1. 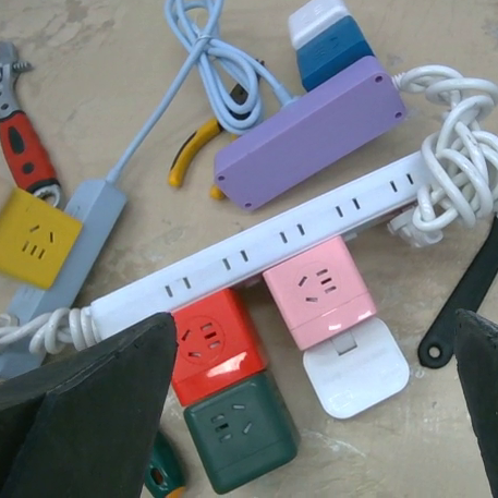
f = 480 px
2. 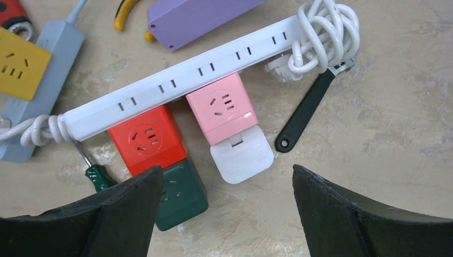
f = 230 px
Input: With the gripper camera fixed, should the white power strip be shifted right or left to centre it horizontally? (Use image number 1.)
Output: left
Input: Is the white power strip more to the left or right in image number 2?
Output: left
